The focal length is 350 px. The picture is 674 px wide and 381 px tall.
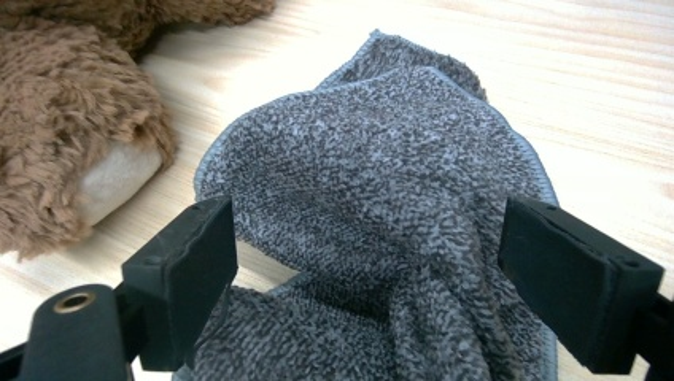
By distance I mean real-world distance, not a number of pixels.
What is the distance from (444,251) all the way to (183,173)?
5.62 inches

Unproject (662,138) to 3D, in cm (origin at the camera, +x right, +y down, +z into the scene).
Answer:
(15.7, -2.5, 16.5)

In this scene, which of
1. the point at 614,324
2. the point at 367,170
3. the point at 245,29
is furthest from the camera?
the point at 245,29

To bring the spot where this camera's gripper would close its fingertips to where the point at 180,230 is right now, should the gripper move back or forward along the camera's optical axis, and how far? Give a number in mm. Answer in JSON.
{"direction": "back", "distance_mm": 36}

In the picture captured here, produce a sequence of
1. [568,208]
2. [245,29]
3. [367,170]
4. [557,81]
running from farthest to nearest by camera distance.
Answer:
[245,29] → [557,81] → [568,208] → [367,170]

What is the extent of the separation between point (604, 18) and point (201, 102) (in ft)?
0.793

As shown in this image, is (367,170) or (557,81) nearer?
(367,170)

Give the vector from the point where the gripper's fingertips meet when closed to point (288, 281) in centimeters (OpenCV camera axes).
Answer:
(-2.8, 3.0, 2.7)

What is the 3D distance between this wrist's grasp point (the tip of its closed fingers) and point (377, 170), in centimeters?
1.7

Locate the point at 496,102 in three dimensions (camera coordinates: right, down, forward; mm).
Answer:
(85, -47, 183)

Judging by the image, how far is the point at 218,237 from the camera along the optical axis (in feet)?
0.283

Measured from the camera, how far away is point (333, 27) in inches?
8.56

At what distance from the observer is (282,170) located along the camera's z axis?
0.107 m

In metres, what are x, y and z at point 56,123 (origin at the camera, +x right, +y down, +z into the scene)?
(-0.115, -0.028, 0.141)

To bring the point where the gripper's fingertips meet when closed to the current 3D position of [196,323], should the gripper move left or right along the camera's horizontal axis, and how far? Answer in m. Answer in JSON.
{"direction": "left", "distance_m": 0.039}

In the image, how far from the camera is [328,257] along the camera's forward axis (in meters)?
0.111

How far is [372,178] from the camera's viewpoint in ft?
0.327

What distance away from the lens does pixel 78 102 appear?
0.147 m

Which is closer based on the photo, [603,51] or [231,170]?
[231,170]

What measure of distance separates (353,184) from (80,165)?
123 millimetres

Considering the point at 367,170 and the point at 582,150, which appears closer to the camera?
the point at 367,170

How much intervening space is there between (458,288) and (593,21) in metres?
0.207

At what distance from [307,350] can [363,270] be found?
2.7cm

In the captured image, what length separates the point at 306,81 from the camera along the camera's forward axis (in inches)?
7.86

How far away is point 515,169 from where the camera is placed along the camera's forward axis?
0.122m

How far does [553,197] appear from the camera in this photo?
0.417 ft

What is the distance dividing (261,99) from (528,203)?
0.153 meters
